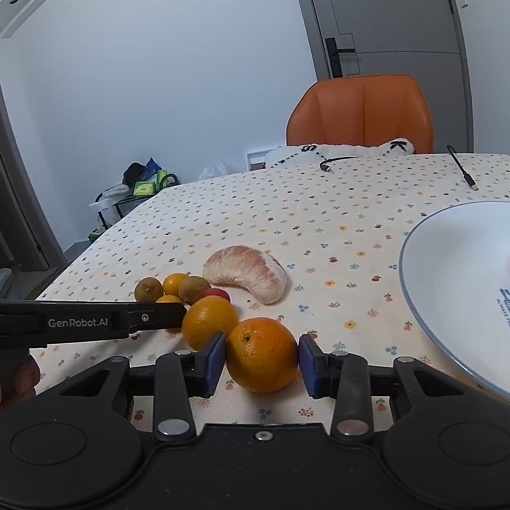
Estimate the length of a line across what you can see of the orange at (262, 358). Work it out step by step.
Real size ≈ 3.4 cm
Edge pixels: (262, 317), (262, 393)
Size in the image = 393 − 317 = 76 px
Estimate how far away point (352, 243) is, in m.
0.272
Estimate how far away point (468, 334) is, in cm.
15.0
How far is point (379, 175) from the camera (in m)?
0.410
